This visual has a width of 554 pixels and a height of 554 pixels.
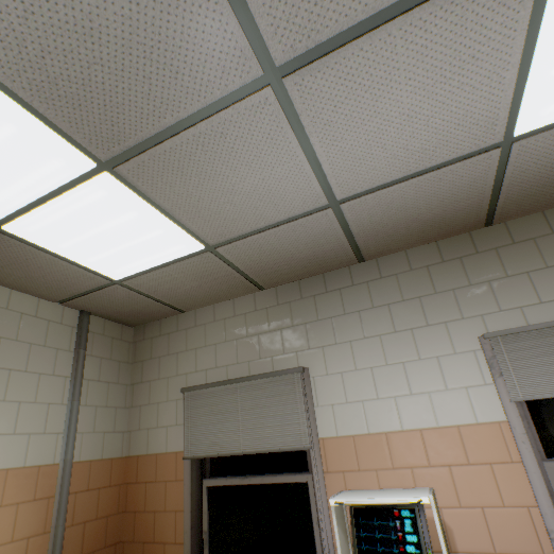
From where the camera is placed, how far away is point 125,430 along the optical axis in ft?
11.6

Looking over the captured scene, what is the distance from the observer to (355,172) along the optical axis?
6.87 feet

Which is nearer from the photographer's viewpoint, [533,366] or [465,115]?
[465,115]

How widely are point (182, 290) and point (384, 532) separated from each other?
2.46 metres

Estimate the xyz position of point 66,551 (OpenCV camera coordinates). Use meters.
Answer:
(-1.77, 2.31, 2.64)

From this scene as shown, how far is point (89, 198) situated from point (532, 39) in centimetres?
230

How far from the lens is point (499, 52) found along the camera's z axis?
1550mm

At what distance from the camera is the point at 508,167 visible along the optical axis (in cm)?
222

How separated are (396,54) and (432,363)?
2.09 m

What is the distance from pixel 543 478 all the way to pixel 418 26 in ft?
8.83

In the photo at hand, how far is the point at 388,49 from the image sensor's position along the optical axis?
147 centimetres

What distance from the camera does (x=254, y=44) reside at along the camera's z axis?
1.39 meters

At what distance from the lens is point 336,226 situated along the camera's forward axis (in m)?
2.59

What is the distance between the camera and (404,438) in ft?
8.28

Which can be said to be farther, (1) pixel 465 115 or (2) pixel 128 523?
(2) pixel 128 523

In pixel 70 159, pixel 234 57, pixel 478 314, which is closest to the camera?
pixel 234 57

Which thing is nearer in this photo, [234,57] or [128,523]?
[234,57]

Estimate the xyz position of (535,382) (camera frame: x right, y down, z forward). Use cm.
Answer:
(170, 70, 230)

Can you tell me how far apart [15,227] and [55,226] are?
25 centimetres

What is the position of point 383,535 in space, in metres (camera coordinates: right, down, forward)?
(0.61, 1.48, 1.90)

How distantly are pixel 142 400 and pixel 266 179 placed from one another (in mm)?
2869

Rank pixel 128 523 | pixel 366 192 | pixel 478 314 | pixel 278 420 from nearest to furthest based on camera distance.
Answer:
1. pixel 366 192
2. pixel 478 314
3. pixel 278 420
4. pixel 128 523

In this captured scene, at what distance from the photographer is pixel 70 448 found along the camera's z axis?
2883 millimetres
